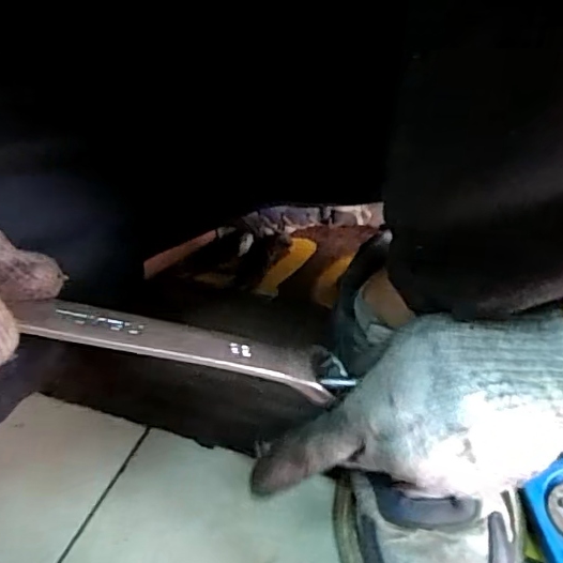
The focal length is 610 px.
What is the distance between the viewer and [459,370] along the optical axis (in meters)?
0.263

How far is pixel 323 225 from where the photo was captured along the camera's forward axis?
0.519 m

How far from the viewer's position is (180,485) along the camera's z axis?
39.4cm

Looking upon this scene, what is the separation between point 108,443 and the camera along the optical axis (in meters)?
0.413

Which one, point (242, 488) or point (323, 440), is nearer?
point (323, 440)

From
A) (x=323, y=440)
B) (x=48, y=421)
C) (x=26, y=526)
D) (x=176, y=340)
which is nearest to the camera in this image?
(x=176, y=340)

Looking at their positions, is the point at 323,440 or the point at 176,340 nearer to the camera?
the point at 176,340

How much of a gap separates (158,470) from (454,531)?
19.0 centimetres

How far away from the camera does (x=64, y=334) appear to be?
0.234 m

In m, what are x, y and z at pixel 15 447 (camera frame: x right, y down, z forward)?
(-0.187, 0.117, 0.410)

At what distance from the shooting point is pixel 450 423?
0.260 m

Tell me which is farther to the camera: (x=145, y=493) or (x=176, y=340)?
(x=145, y=493)

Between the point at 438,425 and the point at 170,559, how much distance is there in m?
0.200

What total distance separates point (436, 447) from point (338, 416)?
0.148 ft

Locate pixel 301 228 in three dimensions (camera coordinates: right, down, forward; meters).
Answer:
(0.016, -0.044, 0.531)

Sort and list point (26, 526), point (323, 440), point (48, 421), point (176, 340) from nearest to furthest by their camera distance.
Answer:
1. point (176, 340)
2. point (323, 440)
3. point (26, 526)
4. point (48, 421)

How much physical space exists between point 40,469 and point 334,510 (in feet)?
0.660

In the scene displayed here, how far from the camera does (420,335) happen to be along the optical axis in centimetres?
28.1

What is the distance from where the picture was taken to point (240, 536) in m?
0.374

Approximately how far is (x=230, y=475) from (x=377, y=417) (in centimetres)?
16.5

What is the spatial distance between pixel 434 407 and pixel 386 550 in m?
0.112

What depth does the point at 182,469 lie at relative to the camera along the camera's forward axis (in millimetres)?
401

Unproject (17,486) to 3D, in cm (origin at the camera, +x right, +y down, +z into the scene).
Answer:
(-17.9, 13.9, 39.4)
